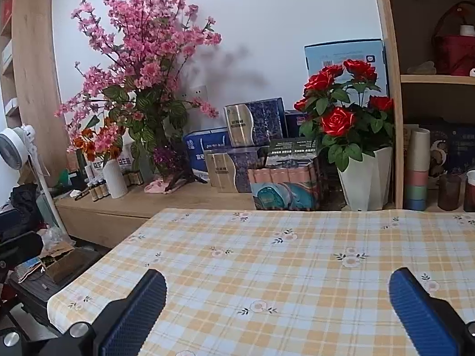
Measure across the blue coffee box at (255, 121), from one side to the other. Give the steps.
Real span: about 15.9 cm
Edge pixels: (252, 102), (260, 145)
Span in pixels = sqrt((260 - 252)^2 + (145 - 102)^2) = 44 px
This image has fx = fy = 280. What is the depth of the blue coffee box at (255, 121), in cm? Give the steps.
Depth = focal length * real span / span in pixels = 280 * 15.9 / 44 = 101.2 cm
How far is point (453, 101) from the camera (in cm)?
79.8
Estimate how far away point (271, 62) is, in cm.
100.9
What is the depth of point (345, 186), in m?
0.78
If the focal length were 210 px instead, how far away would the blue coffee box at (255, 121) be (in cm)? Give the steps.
Depth = focal length * real span / span in pixels = 210 * 15.9 / 44 = 75.9 cm
